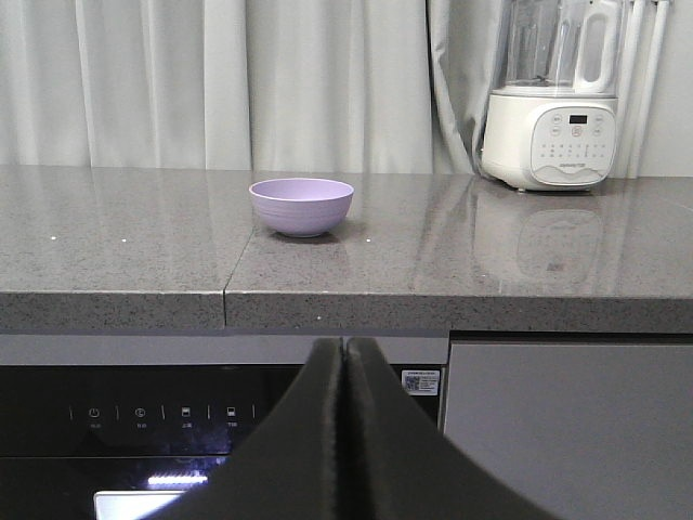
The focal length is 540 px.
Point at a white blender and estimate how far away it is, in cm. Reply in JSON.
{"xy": [549, 138], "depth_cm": 91.7}
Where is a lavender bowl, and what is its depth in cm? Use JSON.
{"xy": [304, 208], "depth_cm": 63.9}
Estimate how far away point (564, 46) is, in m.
0.964
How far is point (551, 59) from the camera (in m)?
1.014
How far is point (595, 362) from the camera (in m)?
0.570
